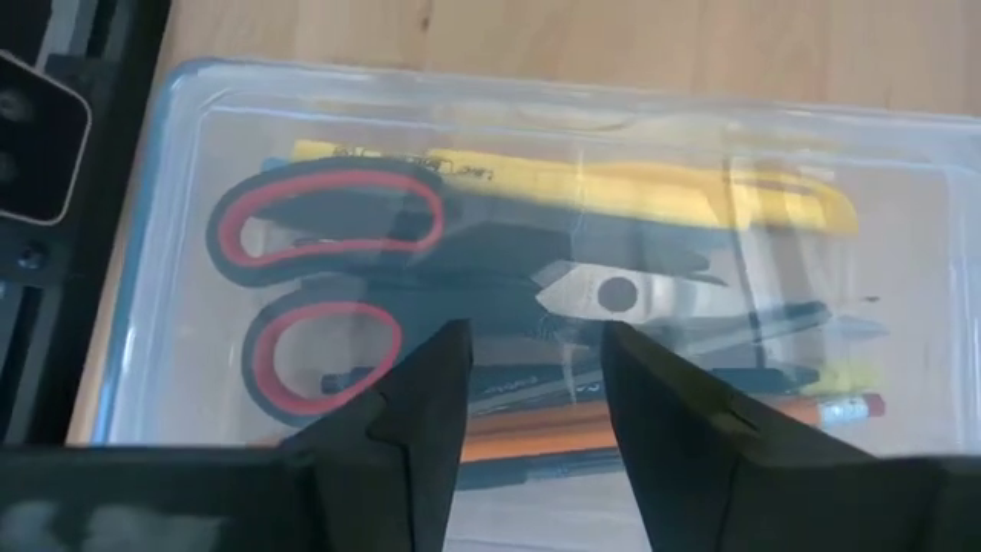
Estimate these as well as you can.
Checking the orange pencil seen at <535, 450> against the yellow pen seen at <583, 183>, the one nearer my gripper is the orange pencil.
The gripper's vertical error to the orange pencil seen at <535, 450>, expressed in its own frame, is 0.034 m down.
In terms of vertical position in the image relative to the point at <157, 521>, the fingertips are further up.
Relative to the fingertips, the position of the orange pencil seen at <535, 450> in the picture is lower.
